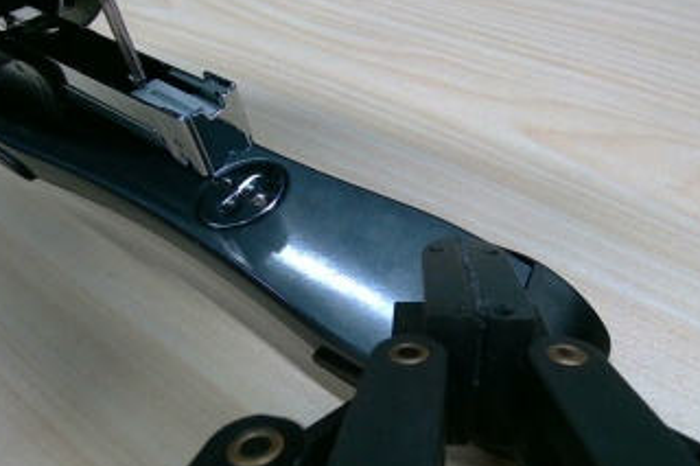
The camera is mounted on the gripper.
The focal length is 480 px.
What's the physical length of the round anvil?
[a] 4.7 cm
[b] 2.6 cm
[b]
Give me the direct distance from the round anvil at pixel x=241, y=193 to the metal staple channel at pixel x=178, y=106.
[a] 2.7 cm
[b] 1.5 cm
[a]
